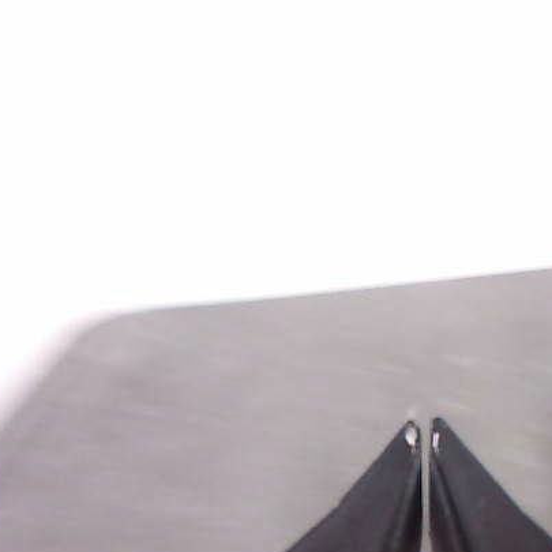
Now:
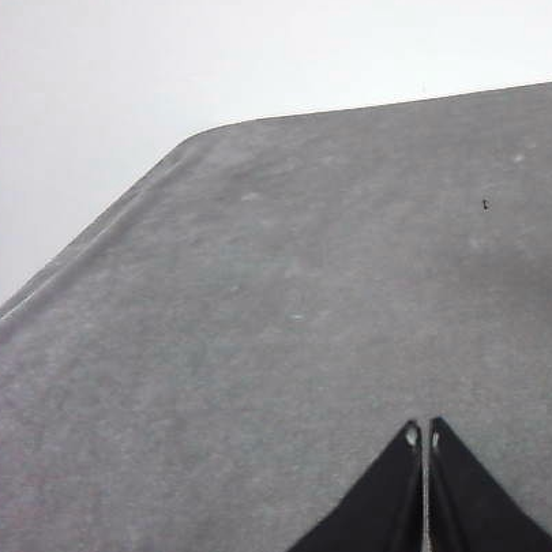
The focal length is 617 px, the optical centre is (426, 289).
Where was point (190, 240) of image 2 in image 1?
[83, 464]
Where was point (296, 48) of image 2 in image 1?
[195, 252]
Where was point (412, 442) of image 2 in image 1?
on the gripper
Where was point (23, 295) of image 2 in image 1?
out of view
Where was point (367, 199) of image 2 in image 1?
[260, 415]
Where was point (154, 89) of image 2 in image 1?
[50, 283]
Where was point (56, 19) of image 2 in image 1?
out of view
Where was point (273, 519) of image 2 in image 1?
out of view
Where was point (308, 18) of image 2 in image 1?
[208, 228]
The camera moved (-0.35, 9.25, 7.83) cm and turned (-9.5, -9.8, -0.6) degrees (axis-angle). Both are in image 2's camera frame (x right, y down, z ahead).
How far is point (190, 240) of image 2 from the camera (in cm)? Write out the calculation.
In image 1: (83, 464)
Lens distortion: small
Without the rotation = (83, 464) rotated by (9.5, 9.8, 0.6) degrees = (217, 346)
Disparity in y = 346 - 240 = 106 px
Pixels from centre = 346 - 289 = 57 px
Depth = (focal length × move down - pixels from centre × move ahead) / disparity = (617 × 9.25 - 57 × 7.83) / 106 = (5707.25 - 446.31) / 106 = 5260.94 / 106 = 49.6 cm
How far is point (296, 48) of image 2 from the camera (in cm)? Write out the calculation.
In image 1: (195, 252)
Lens distortion: small
Without the rotation = (195, 252) rotated by (9.5, 9.8, 0.6) degrees = (306, 150)
Disparity in y = 150 - 48 = 102 px
Pixels from centre = 150 - 289 = -139 px
Depth = (focal length × move down - pixels from centre × move ahead) / disparity = (617 × 9.25 - (-139) × 7.83) / 102 = (5707.25 - (-1088.37)) / 102 = 6795.62 / 102 = 66.6 cm
